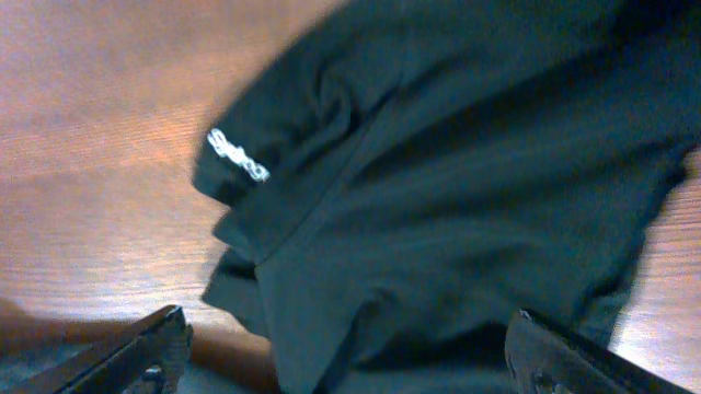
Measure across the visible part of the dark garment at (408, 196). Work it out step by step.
True span: about 27.4 cm
Edge pixels: (211, 196), (664, 196)
Apparent span = 664 - 211 = 453 px
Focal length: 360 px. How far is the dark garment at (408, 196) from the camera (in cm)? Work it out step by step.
Distance from the camera = focal length * true span / apparent span = 360 * 27.4 / 453 = 21.8 cm
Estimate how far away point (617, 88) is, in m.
0.196
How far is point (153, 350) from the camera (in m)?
0.079
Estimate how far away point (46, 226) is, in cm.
25.4
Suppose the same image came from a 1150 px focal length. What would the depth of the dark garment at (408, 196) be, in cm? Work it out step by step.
Distance from the camera = focal length * true span / apparent span = 1150 * 27.4 / 453 = 69.6 cm
